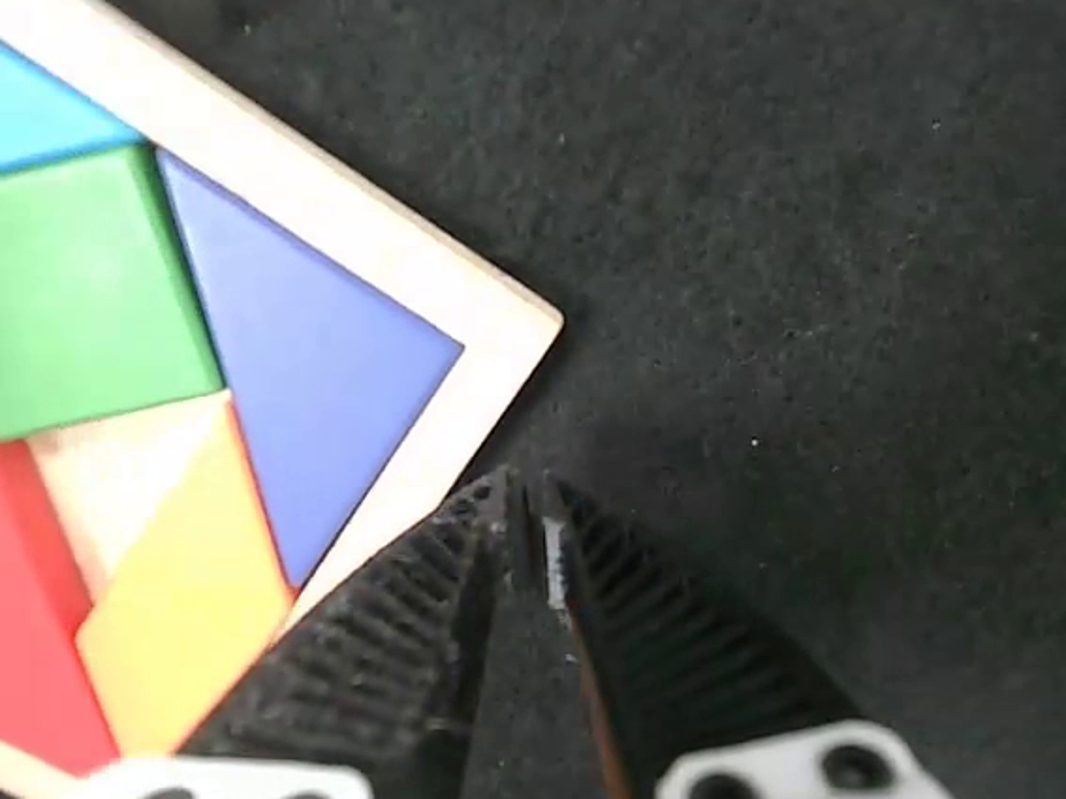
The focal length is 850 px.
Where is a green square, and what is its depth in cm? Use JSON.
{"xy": [102, 322], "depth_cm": 11.9}
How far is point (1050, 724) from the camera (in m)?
0.152
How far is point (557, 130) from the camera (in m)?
0.122
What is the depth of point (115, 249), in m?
0.117
